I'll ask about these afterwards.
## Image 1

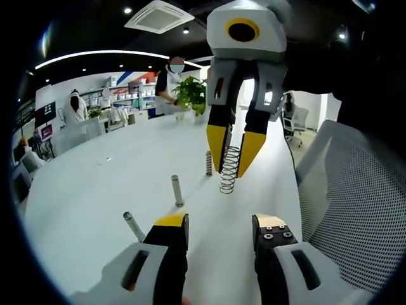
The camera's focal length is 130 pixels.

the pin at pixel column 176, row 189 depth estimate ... 0.206 m.
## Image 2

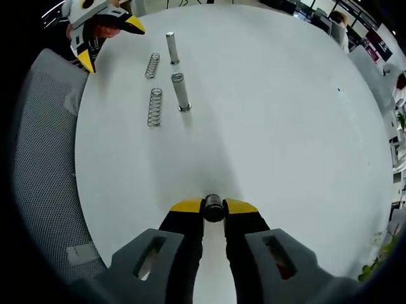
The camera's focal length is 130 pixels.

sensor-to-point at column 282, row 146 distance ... 0.159 m.
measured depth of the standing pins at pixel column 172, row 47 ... 0.156 m.
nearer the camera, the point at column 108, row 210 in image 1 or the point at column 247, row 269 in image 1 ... The point at column 247, row 269 in image 1.
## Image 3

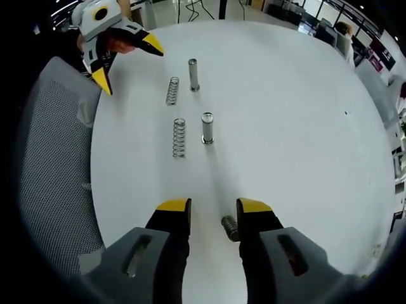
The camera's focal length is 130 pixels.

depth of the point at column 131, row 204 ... 0.146 m.
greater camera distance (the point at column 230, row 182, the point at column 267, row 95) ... The point at column 267, row 95.
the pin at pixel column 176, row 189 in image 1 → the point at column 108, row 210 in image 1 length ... 0.151 m.
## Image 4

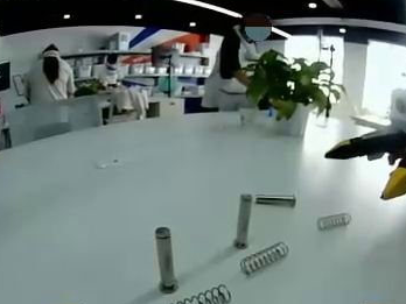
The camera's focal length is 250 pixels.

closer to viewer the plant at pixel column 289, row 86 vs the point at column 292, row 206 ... The point at column 292, row 206.
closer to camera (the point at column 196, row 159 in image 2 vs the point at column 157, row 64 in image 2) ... The point at column 196, row 159 in image 2.
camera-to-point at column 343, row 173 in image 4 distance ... 0.512 m.
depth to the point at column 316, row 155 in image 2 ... 0.159 m.
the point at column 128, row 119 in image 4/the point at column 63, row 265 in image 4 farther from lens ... The point at column 128, row 119 in image 4.
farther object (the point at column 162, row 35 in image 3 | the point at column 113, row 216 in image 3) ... The point at column 162, row 35 in image 3.
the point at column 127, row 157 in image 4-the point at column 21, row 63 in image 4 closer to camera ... The point at column 127, row 157 in image 4.
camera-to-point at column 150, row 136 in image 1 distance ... 0.627 m.
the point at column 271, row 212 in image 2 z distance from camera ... 0.133 m.
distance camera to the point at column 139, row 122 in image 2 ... 0.160 m.
